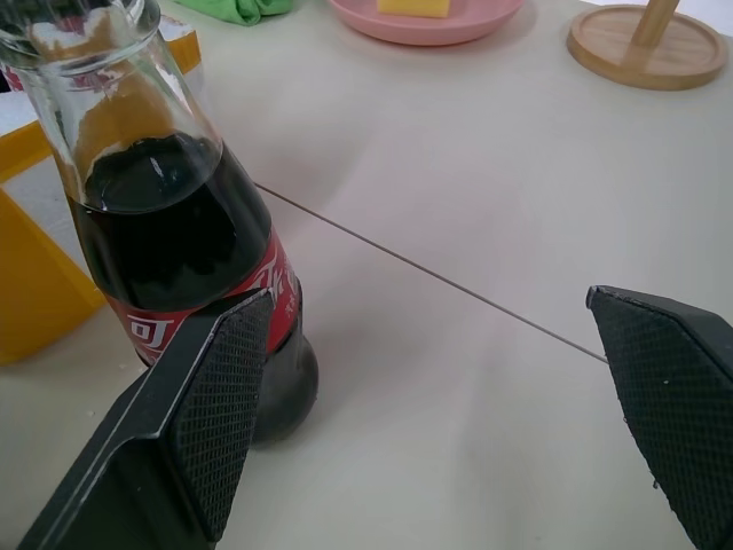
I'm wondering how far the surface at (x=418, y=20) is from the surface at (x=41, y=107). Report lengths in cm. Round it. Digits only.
42
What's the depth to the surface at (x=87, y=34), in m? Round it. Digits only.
0.08
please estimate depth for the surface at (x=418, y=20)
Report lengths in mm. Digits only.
431
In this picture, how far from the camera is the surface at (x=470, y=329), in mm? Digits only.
239
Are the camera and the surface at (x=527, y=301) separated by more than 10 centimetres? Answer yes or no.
yes
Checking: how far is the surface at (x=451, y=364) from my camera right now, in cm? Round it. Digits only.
23
